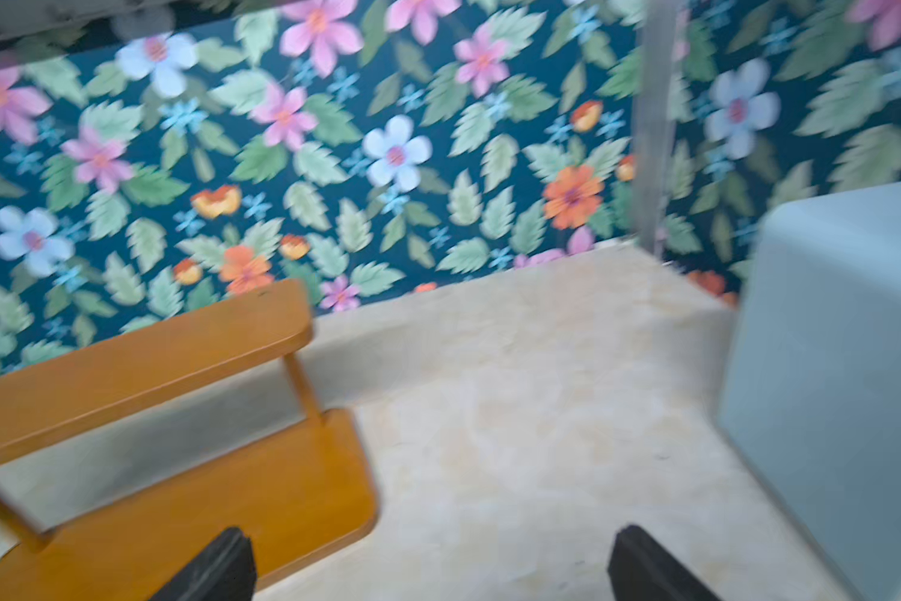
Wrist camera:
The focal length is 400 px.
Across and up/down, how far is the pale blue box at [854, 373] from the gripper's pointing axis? right by 21.5 cm, then down by 2.5 cm
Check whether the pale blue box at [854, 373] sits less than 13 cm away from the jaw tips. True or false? false
